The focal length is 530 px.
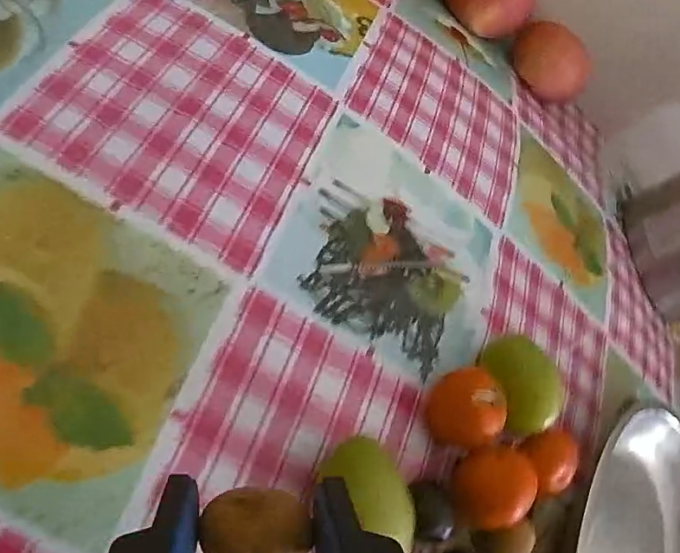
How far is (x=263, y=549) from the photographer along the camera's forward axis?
100 millimetres

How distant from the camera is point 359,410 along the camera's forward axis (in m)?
0.221

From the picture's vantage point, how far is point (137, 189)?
20.1 cm

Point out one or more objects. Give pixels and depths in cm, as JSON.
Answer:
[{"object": "checked tablecloth", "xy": [154, 106], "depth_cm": 22.1}, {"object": "small brown kiwi", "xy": [258, 536], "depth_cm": 10.1}]

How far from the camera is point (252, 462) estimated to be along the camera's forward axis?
18.7 centimetres

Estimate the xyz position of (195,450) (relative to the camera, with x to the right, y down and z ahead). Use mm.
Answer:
(-51, 62, 177)

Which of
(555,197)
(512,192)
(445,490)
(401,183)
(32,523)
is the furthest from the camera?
(555,197)

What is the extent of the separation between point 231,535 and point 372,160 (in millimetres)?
218

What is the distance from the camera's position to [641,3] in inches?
15.24

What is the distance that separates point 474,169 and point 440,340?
125mm

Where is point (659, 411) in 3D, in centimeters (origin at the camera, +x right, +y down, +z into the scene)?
(22.9, 8.3, 31.8)

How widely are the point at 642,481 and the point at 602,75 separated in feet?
1.212

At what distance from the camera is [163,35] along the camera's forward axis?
0.781ft

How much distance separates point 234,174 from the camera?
22.9cm

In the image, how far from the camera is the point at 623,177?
1.623ft

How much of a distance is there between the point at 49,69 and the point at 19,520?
0.612 ft

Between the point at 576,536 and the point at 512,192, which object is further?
the point at 512,192

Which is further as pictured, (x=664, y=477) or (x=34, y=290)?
(x=664, y=477)
